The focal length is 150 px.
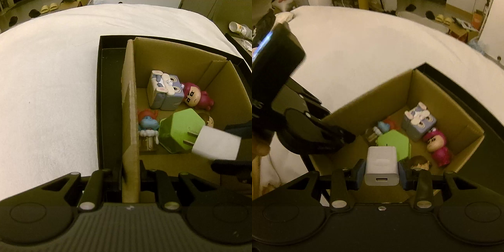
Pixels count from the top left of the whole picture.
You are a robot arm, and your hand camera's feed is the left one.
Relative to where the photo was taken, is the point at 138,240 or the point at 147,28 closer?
the point at 138,240

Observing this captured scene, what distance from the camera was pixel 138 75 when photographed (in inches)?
7.94

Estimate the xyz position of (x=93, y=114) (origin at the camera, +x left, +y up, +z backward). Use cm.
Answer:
(4.7, 1.6, -20.7)

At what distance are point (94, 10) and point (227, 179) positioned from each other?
535mm

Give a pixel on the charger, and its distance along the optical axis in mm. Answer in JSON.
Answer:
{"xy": [217, 143], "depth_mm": 117}

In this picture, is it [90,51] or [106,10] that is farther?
[106,10]

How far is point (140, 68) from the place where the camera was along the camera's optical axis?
18.9 centimetres

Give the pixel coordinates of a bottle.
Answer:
[240,28]

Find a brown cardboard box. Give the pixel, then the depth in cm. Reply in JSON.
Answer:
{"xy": [170, 56], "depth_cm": 16.9}

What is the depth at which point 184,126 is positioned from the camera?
152 millimetres

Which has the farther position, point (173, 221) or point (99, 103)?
point (99, 103)

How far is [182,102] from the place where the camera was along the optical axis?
212 mm

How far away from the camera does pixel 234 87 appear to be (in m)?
0.156

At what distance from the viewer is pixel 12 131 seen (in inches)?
7.21

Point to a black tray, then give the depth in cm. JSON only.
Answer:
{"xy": [108, 96], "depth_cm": 22.2}

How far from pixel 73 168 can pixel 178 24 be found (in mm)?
472

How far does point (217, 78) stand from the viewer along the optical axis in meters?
0.189

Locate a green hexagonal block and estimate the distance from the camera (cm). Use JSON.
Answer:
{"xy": [180, 129], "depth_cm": 15.2}

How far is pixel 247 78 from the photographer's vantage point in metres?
0.295

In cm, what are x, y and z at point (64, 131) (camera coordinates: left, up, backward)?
(8.8, -0.7, -19.4)

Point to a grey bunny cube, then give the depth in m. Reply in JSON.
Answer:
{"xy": [165, 91], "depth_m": 0.180}

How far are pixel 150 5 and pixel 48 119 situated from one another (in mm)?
508

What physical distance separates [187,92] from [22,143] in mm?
262
